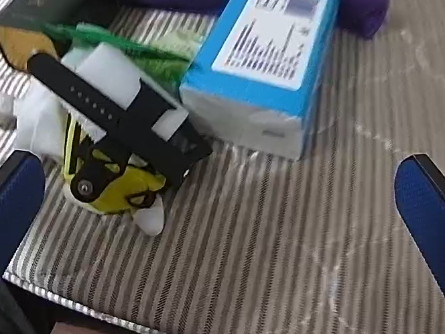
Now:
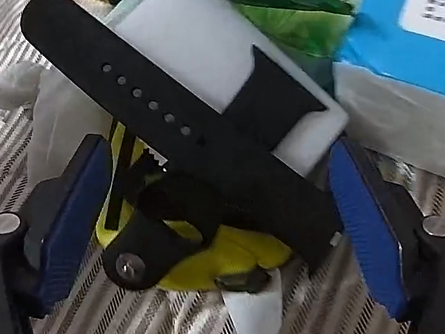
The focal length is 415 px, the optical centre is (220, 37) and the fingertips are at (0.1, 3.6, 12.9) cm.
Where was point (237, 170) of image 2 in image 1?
[135, 137]
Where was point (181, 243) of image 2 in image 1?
[110, 174]
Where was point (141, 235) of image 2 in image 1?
[90, 169]
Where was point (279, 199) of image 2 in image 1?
[156, 152]
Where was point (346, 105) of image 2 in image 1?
[187, 106]
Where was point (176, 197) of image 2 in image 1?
[107, 150]
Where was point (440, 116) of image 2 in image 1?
[234, 110]
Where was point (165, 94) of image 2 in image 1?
[99, 100]
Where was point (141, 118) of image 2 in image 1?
[89, 111]
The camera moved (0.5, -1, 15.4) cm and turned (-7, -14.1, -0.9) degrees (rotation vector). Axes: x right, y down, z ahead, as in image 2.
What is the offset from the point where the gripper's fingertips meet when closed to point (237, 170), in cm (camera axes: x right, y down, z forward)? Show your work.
Match in image 1: (135, 137)
Lens distortion: small
Without the rotation = (135, 137) rotated by (7, 14.1, 0.9) degrees = (238, 82)
Shift in y = 82 − 170 = -88 px
Pixels from centre = 82 − 37 = 45 px
Depth = (focal length × move down − pixels from centre × move ahead) ÷ shift = (415 × (-1) − 45 × 15.4) ÷ (-88) = (-415 − 693) ÷ (-88) = -1108 ÷ (-88) = 12.6 cm
Right of the camera ≈ 0.5 cm
Down from the camera ≈ 4.2 cm
Offset = (right, down, depth) − fingertips = (0.5, 4.2, 12.6) − (0.1, 3.6, 12.9) = (0.4, 0.6, -0.3) cm
Between the fingers? yes
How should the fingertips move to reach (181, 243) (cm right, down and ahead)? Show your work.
Match in image 1: (110, 174)
Lens distortion: large, but it mostly cancels out here
Without the rotation = (110, 174) rotated by (7, 14.1, 0.9) degrees = (215, 115)
Shift in y = 115 − 243 = -128 px
Pixels from centre = 115 − 37 = 78 px
Depth = (focal length × move down − pixels from centre × move ahead) ÷ shift = (415 × (-1) − 78 × 15.4) ÷ (-128) = (-415 − 1201.2) ÷ (-128) = -1616.2 ÷ (-128) = 12.6 cm
Right of the camera ≈ -1.3 cm
Down from the camera ≈ 6.8 cm
Offset = (right, down, depth) − fingertips = (-1.3, 6.8, 12.6) − (0.1, 3.6, 12.9) = (-1.4, 3.2, -0.3) cm
Between the fingers? no
